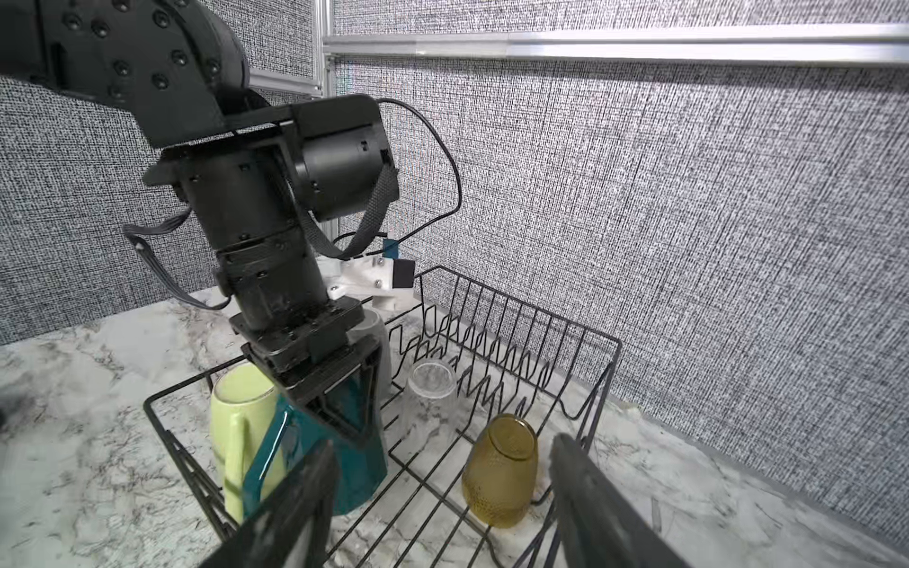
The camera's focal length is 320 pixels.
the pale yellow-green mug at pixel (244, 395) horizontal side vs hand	left
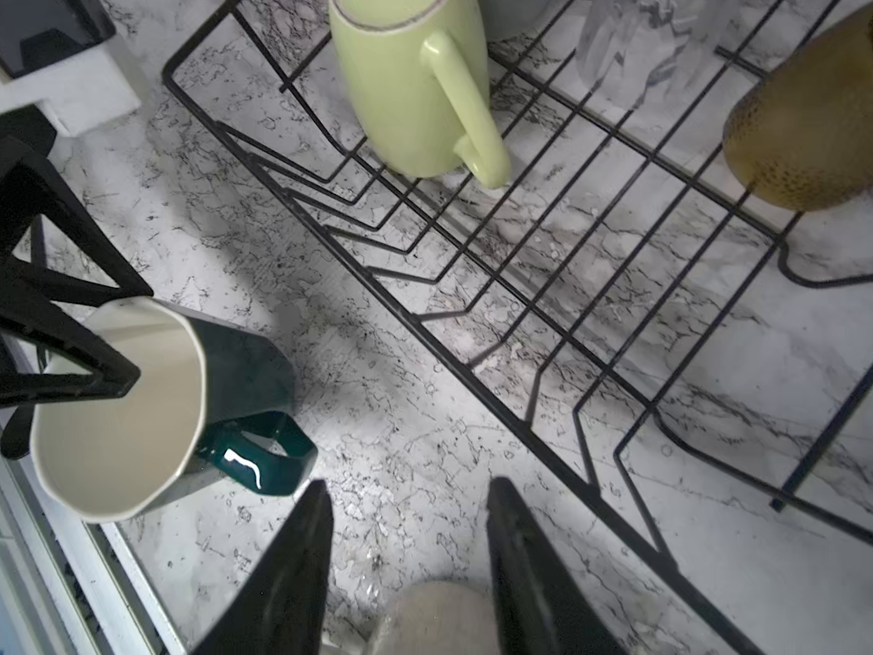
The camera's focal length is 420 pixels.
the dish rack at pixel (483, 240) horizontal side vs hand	right
